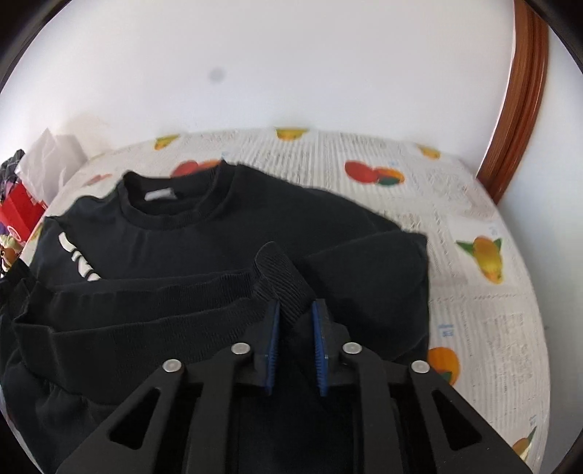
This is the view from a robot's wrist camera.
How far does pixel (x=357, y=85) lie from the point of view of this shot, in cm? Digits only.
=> 28.6
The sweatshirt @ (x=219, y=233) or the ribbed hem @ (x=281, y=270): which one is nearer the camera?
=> ribbed hem
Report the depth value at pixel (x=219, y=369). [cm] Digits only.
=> 6.4
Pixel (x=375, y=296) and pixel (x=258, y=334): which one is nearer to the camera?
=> pixel (x=258, y=334)
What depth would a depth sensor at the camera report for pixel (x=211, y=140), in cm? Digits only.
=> 33.3
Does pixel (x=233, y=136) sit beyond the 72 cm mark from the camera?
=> No
